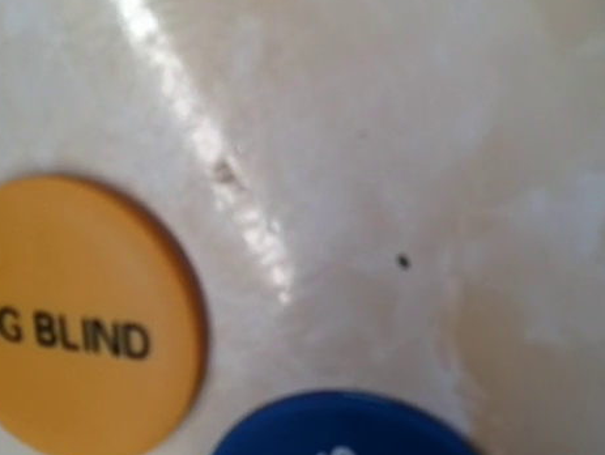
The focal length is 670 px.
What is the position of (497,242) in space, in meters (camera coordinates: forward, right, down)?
(0.084, 0.025, 0.002)

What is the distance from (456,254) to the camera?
0.281 feet

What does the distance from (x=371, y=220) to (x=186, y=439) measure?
4.7cm

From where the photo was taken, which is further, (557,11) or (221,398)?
(221,398)

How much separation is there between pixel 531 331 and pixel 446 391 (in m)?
0.015

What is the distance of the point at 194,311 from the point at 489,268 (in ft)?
0.136

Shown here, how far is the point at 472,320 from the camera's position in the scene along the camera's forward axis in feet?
0.285

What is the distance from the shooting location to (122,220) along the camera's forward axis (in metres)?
0.093

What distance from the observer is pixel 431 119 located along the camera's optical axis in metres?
0.083

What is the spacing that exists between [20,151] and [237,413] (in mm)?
52

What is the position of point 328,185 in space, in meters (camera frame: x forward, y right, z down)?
(0.088, 0.003, -0.006)

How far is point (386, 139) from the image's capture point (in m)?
0.085

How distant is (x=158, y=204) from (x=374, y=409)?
0.138 ft

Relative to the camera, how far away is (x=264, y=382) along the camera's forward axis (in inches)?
3.80

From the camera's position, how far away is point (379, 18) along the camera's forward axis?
0.081m

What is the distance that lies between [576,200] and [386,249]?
0.025m

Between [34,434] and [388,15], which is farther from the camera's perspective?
[34,434]

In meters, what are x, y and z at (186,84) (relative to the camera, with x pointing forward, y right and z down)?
(0.089, -0.016, -0.019)

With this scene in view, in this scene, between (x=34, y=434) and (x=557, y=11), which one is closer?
(x=557, y=11)

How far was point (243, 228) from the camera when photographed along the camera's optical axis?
92 mm

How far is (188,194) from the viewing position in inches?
3.65
